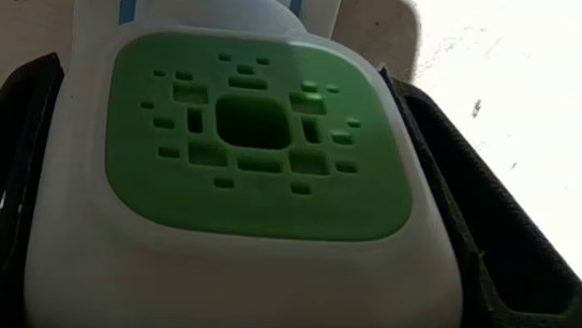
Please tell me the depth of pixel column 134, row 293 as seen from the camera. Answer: Approximately 6.9 cm.
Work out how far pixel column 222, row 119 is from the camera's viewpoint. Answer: It's roughly 8.7 cm from the lens.
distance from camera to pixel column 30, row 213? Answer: Approximately 8.6 cm.
